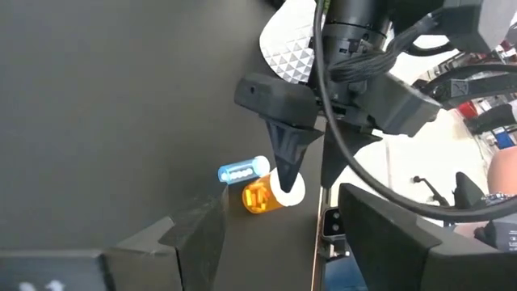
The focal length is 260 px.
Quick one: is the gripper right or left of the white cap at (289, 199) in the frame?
Left.
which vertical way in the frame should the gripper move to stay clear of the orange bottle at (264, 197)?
Up.
